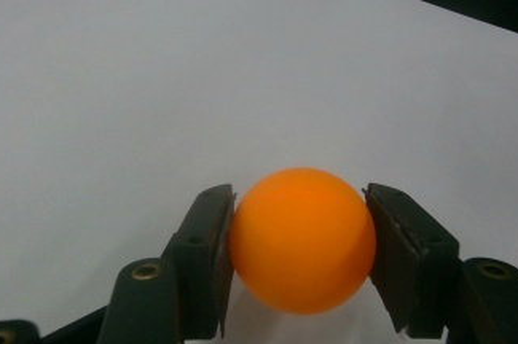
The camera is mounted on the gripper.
Query: Find the distance between the orange ball near (302, 239) and the camera. (Unit: cm) Round it. Leave out the unit.
Result: 7
Query: Please work out how wide the orange ball near (302, 239) is. (Unit: cm) Round it. Leave out the unit.
Result: 3
